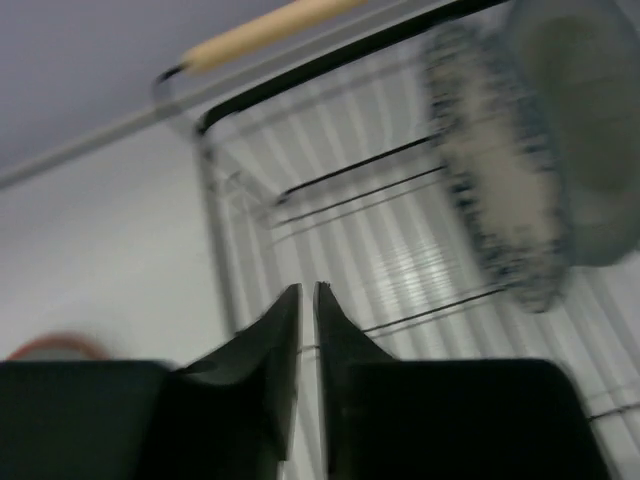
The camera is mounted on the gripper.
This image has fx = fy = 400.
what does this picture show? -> a blurry view of a wire rack with a couple of plates standing in it, seen past a dark gripper.
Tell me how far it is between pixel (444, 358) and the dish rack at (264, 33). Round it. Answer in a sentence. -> It's about 0.30m.
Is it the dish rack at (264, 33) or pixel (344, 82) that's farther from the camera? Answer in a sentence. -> The more distant is pixel (344, 82).
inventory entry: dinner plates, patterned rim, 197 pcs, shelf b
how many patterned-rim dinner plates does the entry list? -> it lists 197 pcs.
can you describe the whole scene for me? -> a wire rack with dark rails sits on a pale surface, and a patterned plate and a plainer greenish-grey one stand upright at its right side. a light tan bar runs along the top, and part of a round thing with a reddish edge shows at the lower left. the dark fingers of a gripper reach in from the bottom.
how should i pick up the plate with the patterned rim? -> grip it gently by the rim and lift it straight up out of the slots.
